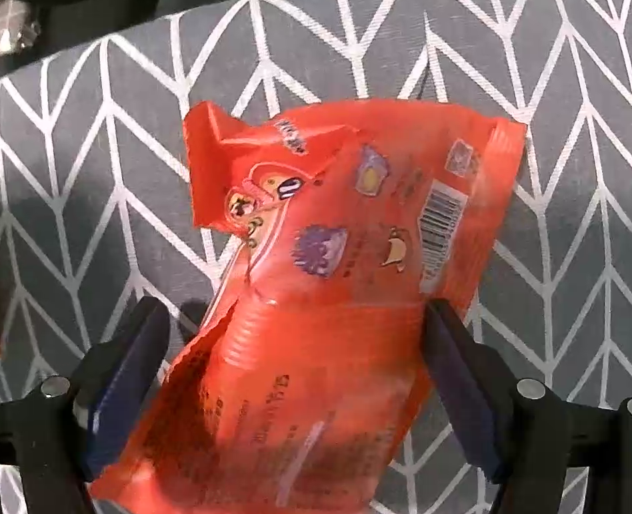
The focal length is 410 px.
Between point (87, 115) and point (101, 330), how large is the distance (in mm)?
79

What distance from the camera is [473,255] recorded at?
0.122m

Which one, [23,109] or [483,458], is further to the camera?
[23,109]

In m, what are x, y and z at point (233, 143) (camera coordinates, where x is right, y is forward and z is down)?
(-0.023, 0.111, -0.032)

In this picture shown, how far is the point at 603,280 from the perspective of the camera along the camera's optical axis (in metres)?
0.129

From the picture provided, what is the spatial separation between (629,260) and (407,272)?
9.8cm

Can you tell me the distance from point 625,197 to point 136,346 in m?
0.169

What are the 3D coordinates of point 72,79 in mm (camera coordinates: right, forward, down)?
(-90, 122, -63)

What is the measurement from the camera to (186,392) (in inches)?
4.36

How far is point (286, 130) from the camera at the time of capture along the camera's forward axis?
10.9 centimetres

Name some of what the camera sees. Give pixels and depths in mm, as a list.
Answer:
- chevron cloth (611, 103): 117 mm
- orange snack bag (331, 303): 106 mm

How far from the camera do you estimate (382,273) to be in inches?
4.33

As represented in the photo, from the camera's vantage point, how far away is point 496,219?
0.122 m

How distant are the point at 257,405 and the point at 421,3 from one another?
13.5cm

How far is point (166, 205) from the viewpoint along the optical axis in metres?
0.129

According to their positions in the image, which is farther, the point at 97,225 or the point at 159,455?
the point at 97,225

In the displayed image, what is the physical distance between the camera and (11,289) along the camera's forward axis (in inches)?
5.37

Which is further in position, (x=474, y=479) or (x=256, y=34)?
(x=474, y=479)
